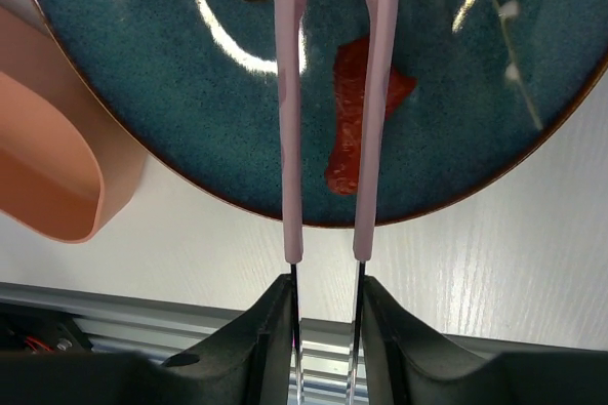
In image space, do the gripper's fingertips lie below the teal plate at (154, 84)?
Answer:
Yes.
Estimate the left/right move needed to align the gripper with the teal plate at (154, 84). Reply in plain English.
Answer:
Probably 8 cm left.
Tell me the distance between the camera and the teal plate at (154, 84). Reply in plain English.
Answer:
Maybe 18 cm.
